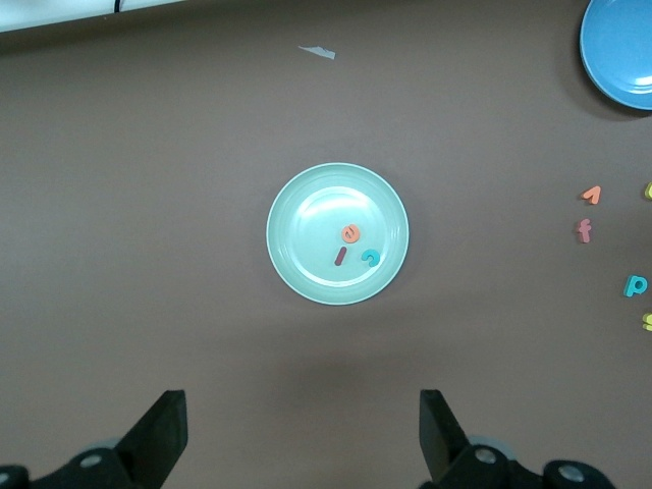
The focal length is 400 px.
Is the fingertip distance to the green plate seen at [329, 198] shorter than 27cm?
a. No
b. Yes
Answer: a
